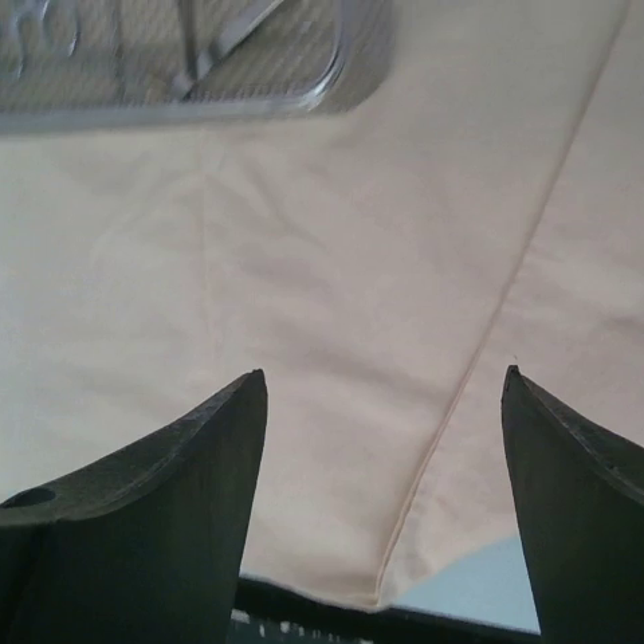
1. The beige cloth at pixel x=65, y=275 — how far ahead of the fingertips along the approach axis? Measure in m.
The along-axis distance from the fingertips to the beige cloth at pixel x=65, y=275 works out to 0.169 meters.
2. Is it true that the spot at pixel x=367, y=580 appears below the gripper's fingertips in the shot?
Yes.
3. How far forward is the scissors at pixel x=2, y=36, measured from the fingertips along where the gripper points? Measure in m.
Moving straight along its axis, the tool tip reaches the level of the scissors at pixel x=2, y=36 after 0.269 meters.
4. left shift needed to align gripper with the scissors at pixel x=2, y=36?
Yes.
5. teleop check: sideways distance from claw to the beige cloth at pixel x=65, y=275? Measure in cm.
With respect to the gripper tips, the lateral displacement of the beige cloth at pixel x=65, y=275 is 20.1 centimeters left.
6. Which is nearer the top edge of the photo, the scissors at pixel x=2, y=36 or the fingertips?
The scissors at pixel x=2, y=36 is nearer the top of the photo than the fingertips.
